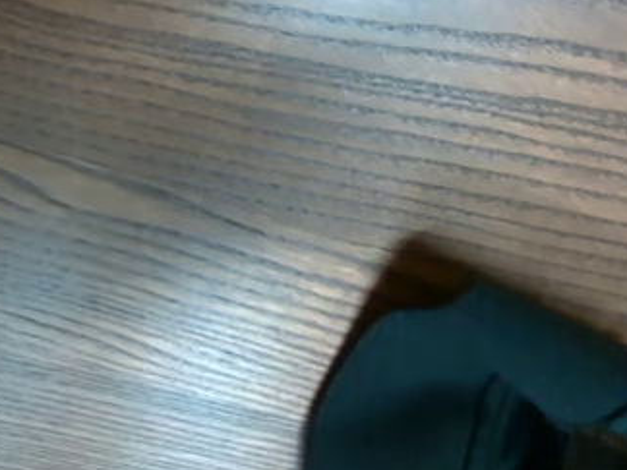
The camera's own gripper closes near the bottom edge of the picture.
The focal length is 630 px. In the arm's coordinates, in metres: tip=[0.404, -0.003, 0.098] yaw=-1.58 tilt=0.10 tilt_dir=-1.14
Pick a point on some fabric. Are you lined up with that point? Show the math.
Fabric: pixel (467, 381)
Where the gripper would land: (236, 198)
Offset right in the picture ≈ 0.080 m
Offset up in the picture ≈ -0.068 m
Picture right, in the arm's axes = (cos(yaw), sin(yaw)) = (cos(-1.58), sin(-1.58)) = (-0.009, -1.000)
Picture up, in the arm's axes = (-sin(yaw), cos(yaw)) = (1.000, -0.009)
Move = offset right × picture right + offset up × picture up = 0.080 × (-0.009, -1.000) + (-0.068) × (1.000, -0.009) = (-0.069, -0.079) m
Goal = tip + move = (0.404, -0.003) + (-0.069, -0.079) = (0.335, -0.082) m
Distance to move = √((-0.069)² + (-0.079)²) = 0.105 m
Lined up (within 0.02 m)? 0.105 ≥ 0.02, so no
